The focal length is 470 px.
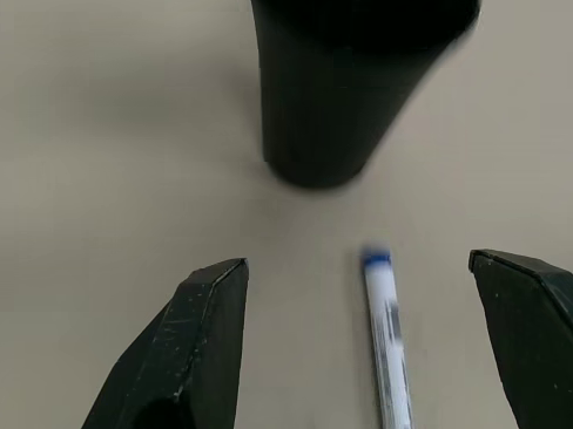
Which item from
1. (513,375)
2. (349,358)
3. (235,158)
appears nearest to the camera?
(513,375)

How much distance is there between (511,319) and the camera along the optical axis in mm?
85

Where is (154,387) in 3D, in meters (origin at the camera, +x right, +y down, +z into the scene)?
(-0.018, 0.023, 0.062)

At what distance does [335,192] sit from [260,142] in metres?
0.051

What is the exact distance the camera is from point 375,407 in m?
0.215

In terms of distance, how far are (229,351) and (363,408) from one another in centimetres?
15.6

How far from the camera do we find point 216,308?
76mm

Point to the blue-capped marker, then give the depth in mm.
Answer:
(389, 366), 216 mm

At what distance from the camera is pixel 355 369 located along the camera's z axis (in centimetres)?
22.1

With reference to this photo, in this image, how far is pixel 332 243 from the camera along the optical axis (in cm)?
24.6

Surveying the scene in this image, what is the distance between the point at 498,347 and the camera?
91 mm

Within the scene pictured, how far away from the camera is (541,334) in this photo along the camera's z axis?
0.073 m

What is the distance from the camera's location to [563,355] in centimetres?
6.7

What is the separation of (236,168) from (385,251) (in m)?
0.093

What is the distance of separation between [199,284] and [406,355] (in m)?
0.173

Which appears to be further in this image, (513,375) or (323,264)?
(323,264)

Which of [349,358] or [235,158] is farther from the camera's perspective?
[235,158]

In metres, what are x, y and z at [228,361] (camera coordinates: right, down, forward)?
(-0.010, 0.026, 0.081)
